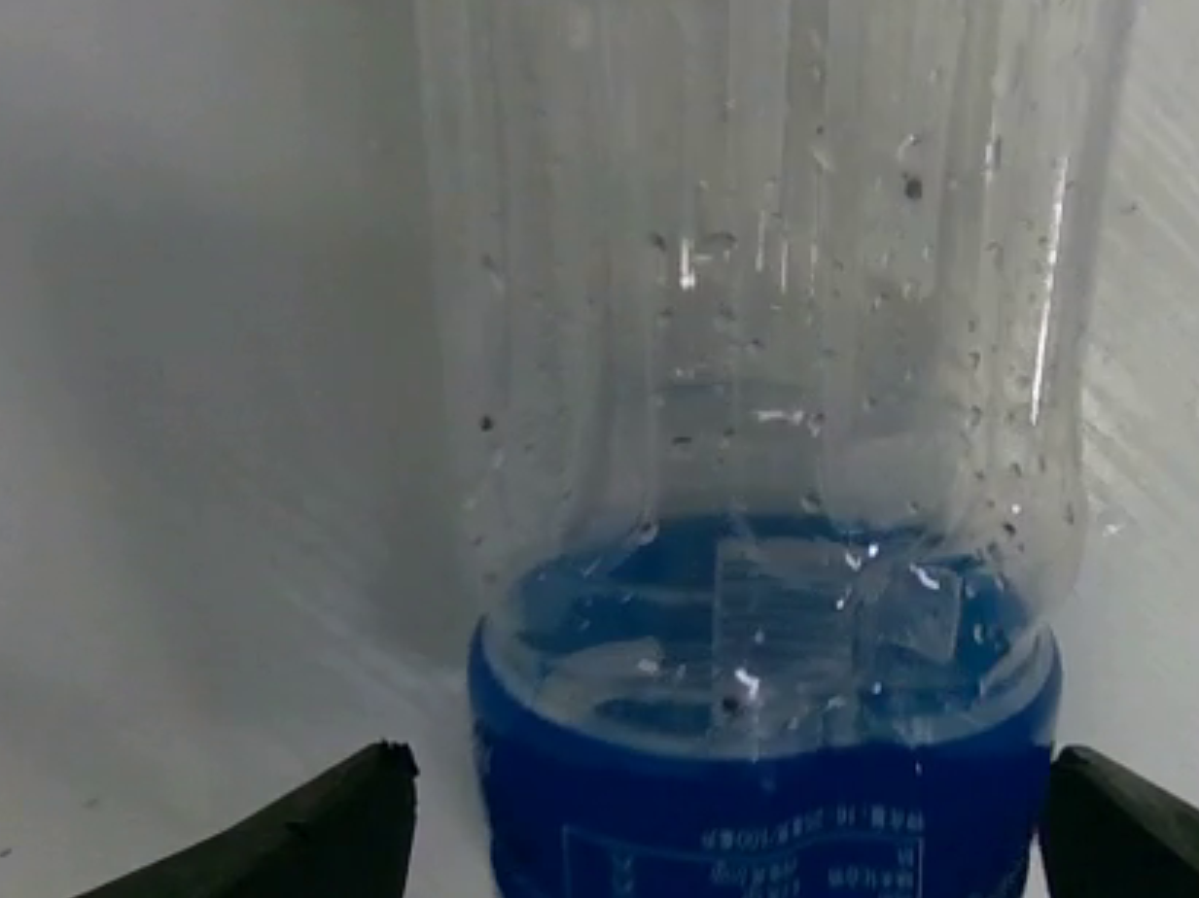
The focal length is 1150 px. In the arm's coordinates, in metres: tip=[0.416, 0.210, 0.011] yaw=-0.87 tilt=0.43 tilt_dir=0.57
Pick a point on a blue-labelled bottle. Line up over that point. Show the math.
Blue-labelled bottle: at (765, 144)
Where the gripper would land: (723, 769)
Gap right in the picture ≈ 0.006 m
Gap up in the picture ≈ 0.074 m
Picture right, in the arm's axes = (cos(yaw), sin(yaw)) = (cos(-0.87), sin(-0.87)) = (0.645, -0.764)
Picture up, in the arm's axes = (-sin(yaw), cos(yaw)) = (0.764, 0.645)
Move = gap right * picture right + gap up * picture up = 0.006 * (0.645, -0.764) + 0.074 * (0.764, 0.645) = (0.060, 0.043) m
Goal = tip + move = (0.416, 0.210) + (0.060, 0.043) = (0.476, 0.253) m
Distance to move = sqrt(0.060^2 + 0.043^2) = 0.074 m
Lined up before the move (within 0.02 m)? 0.074 >= 0.02, so no
